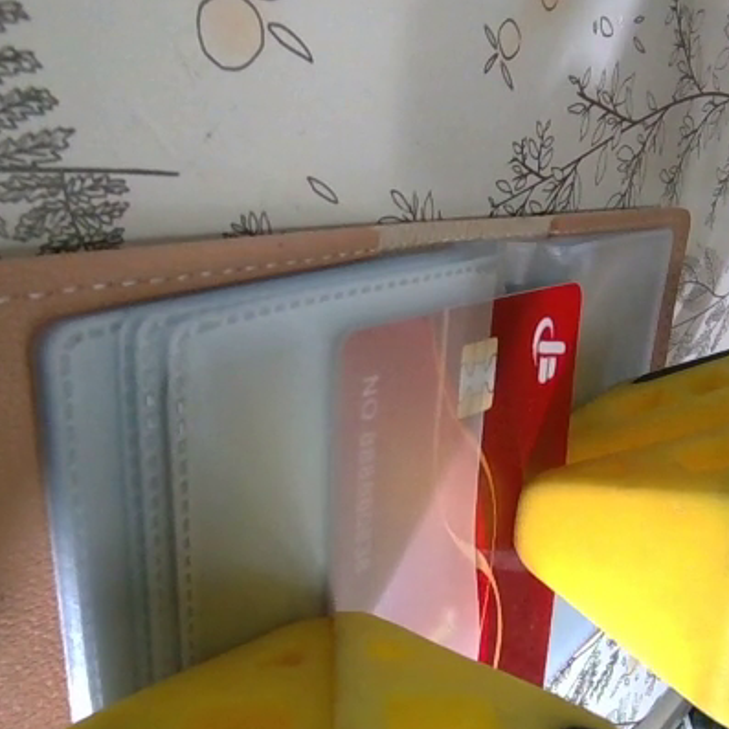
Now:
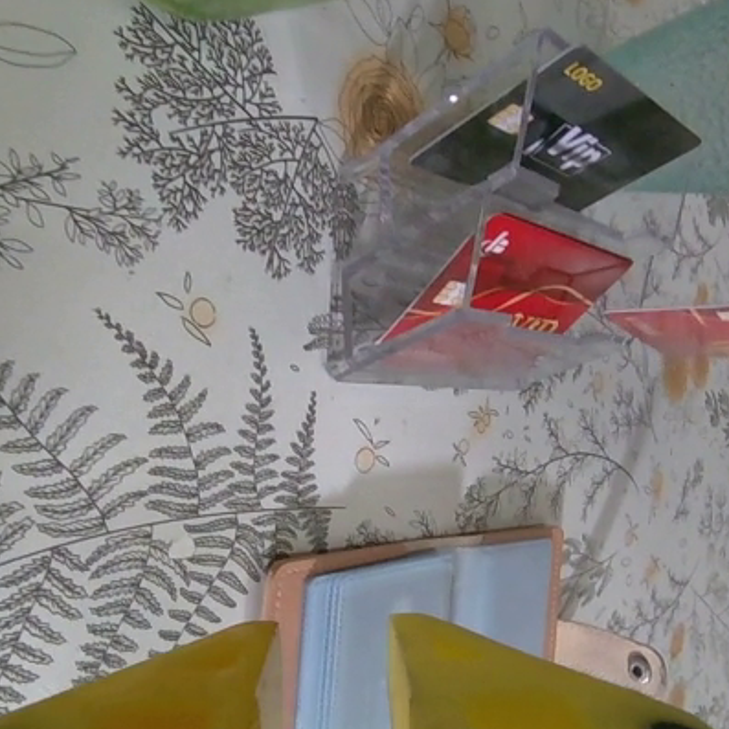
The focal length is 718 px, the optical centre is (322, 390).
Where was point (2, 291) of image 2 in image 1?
out of view
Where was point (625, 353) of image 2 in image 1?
out of view
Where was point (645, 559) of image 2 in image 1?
out of view
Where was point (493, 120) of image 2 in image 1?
out of view
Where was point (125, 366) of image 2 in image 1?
out of view
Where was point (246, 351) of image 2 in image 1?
out of view
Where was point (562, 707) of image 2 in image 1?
on the gripper
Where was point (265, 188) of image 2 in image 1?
out of view
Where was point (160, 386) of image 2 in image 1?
out of view
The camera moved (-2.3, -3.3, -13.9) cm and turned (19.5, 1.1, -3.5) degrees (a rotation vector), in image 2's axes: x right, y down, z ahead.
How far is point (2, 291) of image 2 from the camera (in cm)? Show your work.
Match in image 1: out of view, so can't triangulate
Depth: about 14.4 cm
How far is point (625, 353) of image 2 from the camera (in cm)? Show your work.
Match in image 1: out of view, so can't triangulate
Depth: about 35.2 cm
